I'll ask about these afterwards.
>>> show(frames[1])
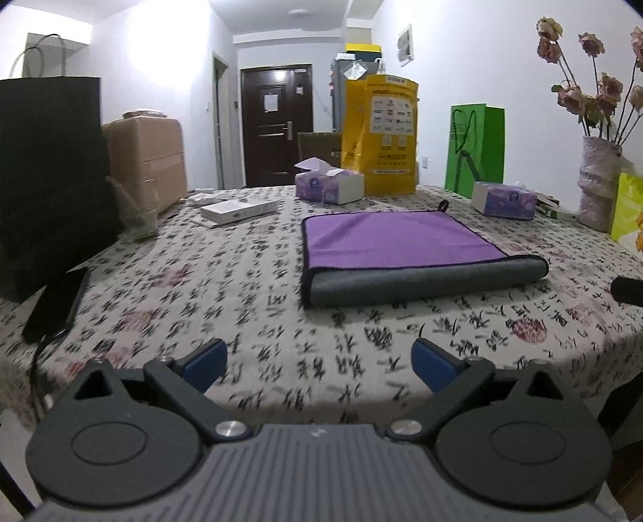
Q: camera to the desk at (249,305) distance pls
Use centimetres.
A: 28.3
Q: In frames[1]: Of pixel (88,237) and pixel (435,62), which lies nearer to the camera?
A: pixel (88,237)
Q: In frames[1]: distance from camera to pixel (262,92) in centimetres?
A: 427.6
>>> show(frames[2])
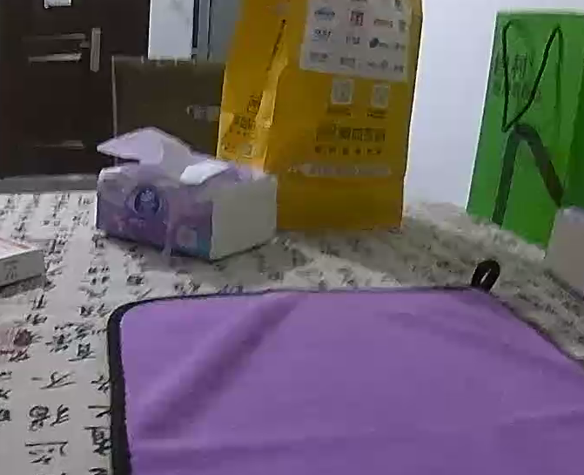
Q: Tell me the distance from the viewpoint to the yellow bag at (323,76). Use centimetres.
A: 59.4
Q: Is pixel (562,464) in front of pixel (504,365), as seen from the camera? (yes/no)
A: yes
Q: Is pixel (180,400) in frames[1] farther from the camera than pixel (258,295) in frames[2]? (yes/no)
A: no
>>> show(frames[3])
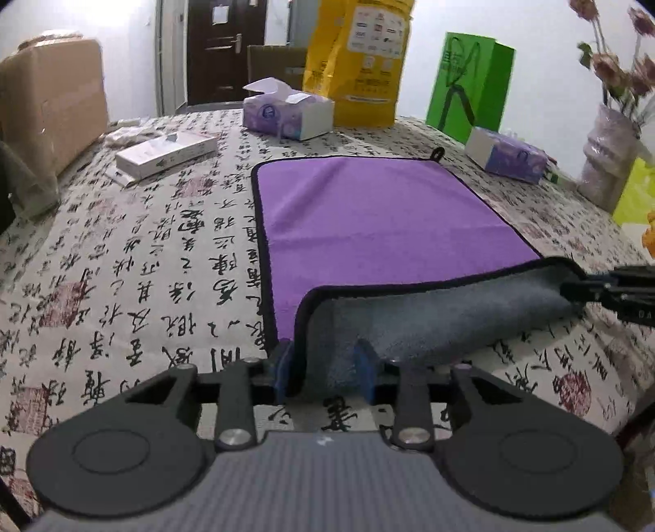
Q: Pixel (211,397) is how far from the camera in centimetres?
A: 9.0
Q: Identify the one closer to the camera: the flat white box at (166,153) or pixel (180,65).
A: flat white box at (166,153)
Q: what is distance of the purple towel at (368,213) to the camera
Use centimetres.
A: 29.7
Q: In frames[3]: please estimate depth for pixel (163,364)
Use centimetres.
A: 15.7
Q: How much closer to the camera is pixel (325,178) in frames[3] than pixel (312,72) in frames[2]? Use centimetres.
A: 25.0
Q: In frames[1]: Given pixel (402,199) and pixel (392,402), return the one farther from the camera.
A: pixel (402,199)
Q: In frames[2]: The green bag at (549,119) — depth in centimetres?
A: 69.5
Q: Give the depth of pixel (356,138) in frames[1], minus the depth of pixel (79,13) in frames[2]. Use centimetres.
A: -372.7
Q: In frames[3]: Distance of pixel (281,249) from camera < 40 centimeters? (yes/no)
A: yes
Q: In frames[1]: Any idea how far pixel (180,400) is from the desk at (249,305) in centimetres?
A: 21.8
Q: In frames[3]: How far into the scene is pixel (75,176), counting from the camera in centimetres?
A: 34.0
